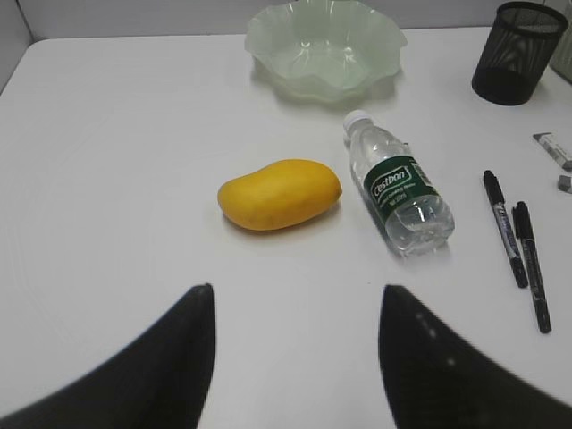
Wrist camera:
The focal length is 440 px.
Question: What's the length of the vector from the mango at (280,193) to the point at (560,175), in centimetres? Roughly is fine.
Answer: 31

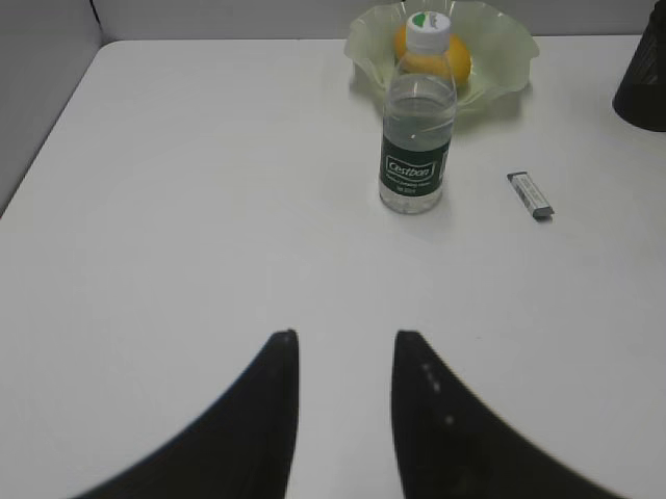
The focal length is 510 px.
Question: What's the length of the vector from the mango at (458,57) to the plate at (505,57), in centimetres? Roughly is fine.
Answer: 7

